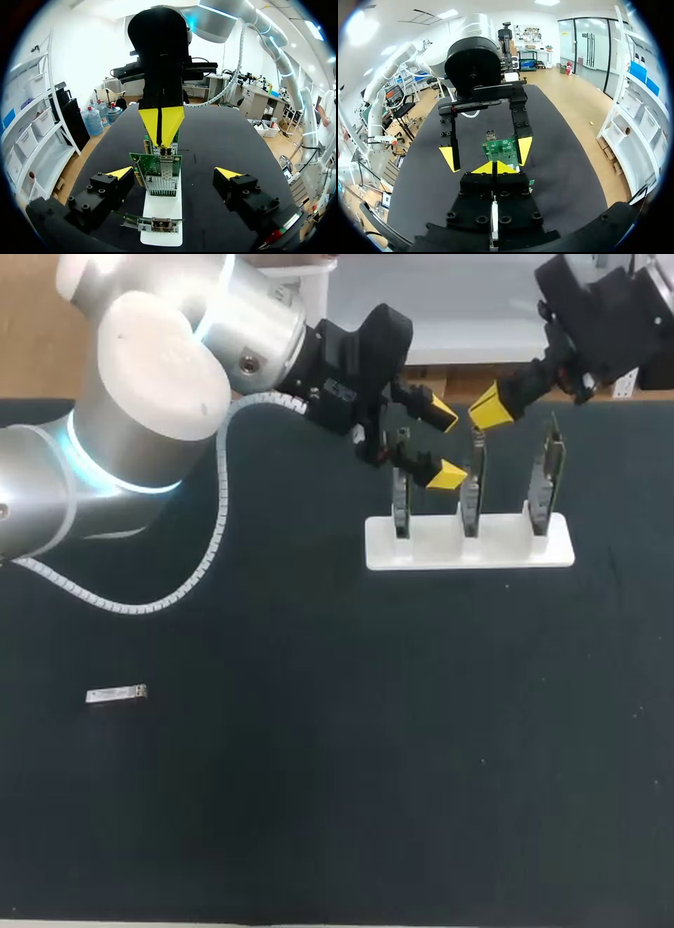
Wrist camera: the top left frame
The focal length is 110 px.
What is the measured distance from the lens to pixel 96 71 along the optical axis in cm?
181.6

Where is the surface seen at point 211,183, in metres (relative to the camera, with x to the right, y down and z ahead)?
(0.096, 0.138, 0.243)

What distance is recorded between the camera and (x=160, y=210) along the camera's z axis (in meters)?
0.180

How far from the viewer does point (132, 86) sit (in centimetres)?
285.0

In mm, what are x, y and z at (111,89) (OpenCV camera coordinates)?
(-1699, -1064, 2598)

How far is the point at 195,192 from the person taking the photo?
223mm

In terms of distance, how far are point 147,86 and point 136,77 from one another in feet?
0.114

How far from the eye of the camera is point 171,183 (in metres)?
0.165

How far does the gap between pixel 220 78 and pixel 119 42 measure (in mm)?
2846

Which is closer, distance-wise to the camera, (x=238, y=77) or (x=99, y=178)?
(x=99, y=178)

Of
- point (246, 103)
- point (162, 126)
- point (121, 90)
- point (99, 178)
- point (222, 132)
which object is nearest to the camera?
point (99, 178)

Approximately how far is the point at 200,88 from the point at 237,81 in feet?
2.899

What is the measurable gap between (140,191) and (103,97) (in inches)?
80.10

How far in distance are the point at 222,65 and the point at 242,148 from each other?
9.365ft

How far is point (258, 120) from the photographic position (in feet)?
5.255

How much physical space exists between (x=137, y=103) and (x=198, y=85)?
2242 millimetres

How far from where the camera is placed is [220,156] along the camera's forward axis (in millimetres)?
318

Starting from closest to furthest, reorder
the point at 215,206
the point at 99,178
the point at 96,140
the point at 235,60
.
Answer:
the point at 99,178, the point at 215,206, the point at 96,140, the point at 235,60

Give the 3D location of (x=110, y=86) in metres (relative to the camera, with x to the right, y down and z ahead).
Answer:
(-1.712, -1.122, 2.484)

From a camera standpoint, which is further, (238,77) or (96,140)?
(238,77)

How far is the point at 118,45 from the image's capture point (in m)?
2.144

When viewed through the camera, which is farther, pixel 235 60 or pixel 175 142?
pixel 235 60

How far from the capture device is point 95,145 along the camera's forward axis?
133.3cm
